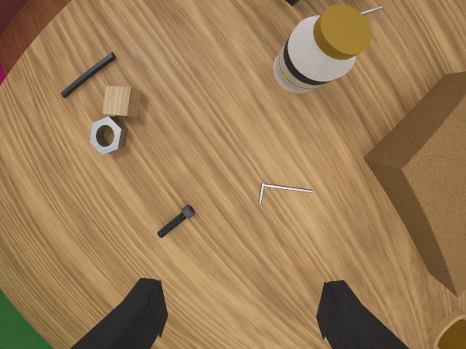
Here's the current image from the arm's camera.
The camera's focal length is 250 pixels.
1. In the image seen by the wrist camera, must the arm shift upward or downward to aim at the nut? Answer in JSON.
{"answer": "up"}
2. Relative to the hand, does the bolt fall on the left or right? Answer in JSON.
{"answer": "left"}
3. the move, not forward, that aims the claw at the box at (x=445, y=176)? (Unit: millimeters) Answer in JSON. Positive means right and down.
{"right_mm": 180, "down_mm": -35}
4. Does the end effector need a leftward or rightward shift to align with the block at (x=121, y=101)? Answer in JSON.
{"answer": "left"}
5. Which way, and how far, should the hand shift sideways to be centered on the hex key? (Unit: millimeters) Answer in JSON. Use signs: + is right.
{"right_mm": 36}
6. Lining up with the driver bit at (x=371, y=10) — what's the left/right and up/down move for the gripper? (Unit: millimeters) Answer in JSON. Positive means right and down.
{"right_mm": 135, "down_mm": -199}
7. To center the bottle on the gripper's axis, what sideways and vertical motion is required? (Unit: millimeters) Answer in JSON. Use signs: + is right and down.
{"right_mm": 43, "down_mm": -115}
